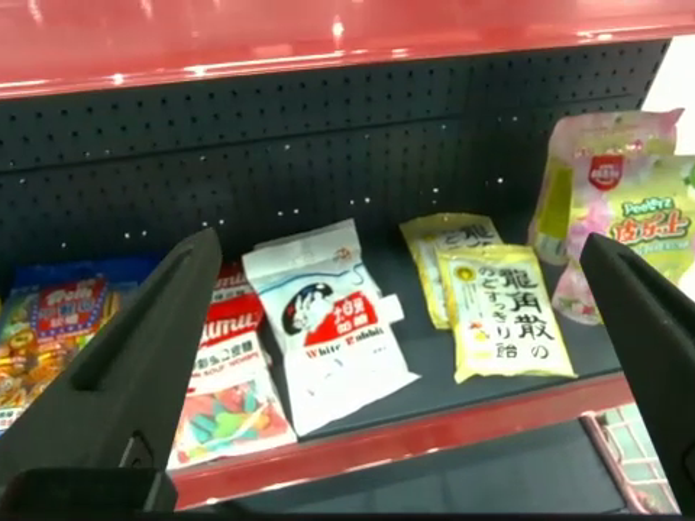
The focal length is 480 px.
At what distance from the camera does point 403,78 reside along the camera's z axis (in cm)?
55.9

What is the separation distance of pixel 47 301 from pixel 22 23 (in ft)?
1.607

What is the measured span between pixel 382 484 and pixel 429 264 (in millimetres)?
439

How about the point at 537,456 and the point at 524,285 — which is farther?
the point at 537,456

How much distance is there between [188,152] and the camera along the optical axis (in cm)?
56.7

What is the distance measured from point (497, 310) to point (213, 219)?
376mm

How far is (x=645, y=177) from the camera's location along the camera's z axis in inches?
18.79

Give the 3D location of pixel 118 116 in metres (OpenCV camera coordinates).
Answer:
(-0.248, -0.156, 0.526)

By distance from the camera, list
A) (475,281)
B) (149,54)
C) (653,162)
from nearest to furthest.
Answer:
(149,54)
(653,162)
(475,281)

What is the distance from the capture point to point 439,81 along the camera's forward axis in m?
0.570

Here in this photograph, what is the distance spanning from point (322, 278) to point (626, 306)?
467 mm

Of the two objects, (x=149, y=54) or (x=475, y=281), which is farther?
(x=475, y=281)

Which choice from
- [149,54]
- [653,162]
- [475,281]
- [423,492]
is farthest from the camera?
[423,492]

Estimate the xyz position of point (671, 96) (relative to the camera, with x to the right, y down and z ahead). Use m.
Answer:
(0.460, -0.234, 0.653)

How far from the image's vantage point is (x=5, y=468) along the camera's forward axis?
67 millimetres

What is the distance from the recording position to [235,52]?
0.184 metres

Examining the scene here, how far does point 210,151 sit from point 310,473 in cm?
38.1

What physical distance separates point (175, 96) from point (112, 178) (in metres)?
0.130

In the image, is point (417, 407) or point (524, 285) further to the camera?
point (524, 285)

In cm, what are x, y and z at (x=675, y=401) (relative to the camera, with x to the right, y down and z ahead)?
(6.3, 2.7, 8.8)

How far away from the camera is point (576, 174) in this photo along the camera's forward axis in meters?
0.484

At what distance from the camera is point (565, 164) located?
528 mm

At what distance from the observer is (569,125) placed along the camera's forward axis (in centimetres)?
51.4
